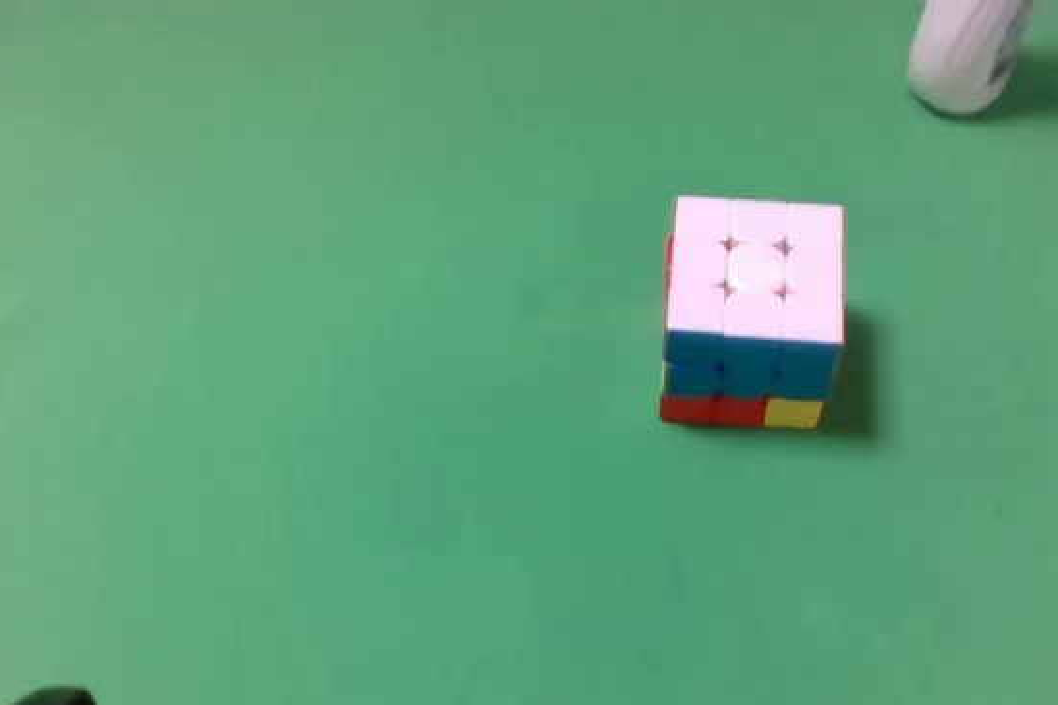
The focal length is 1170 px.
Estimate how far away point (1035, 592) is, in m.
0.381
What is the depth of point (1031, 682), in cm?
36.7
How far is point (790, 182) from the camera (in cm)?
46.7
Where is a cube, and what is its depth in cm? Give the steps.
Location: (755, 265)
Edges: (750, 426), (758, 200)
Size in pixels = √((758 − 750)² + (426 − 200)²) = 226 px
Actual size ≈ 7.7 cm
Depth = focal length × actual size / size in pixels = 1170 × 7.7 / 226 = 39.9 cm
